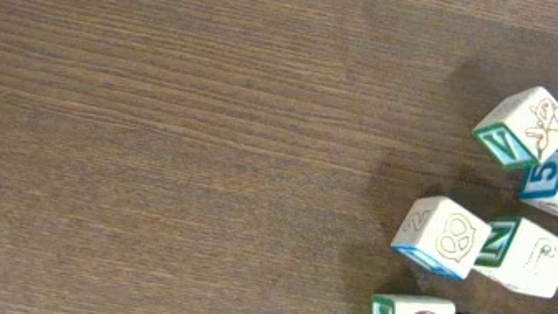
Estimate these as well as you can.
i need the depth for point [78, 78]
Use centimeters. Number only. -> 28.5
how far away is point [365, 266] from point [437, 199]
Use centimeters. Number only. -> 5.3
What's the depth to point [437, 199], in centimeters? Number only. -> 29.1
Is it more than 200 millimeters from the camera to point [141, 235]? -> Yes.
